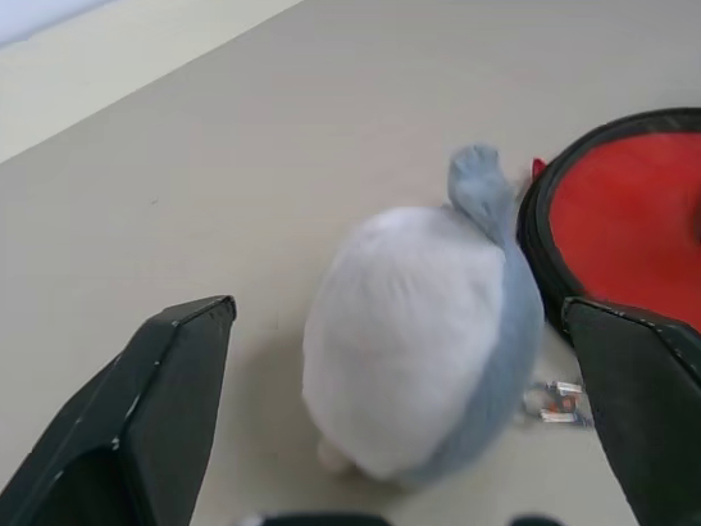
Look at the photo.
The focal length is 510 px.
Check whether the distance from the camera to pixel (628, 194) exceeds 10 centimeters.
Yes.
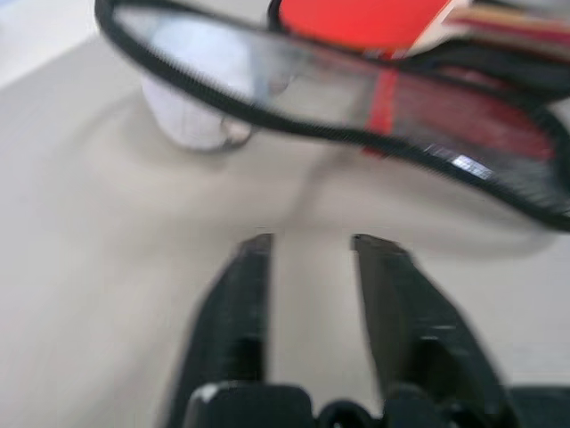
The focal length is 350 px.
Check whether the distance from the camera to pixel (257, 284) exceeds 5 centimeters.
Yes.
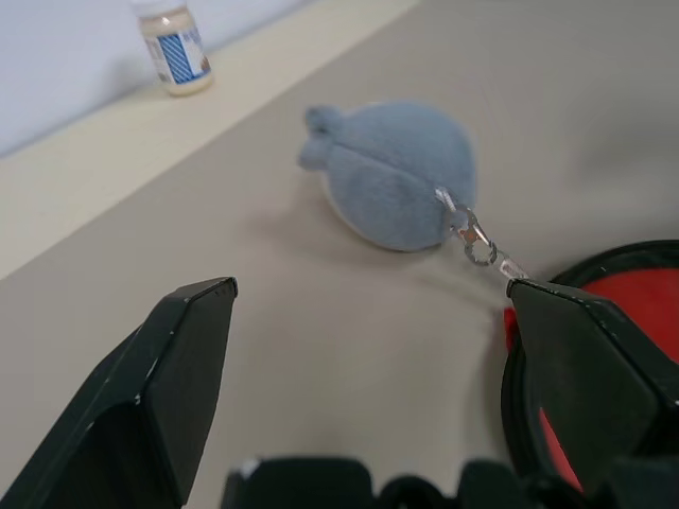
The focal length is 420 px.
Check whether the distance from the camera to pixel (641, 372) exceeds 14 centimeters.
No.
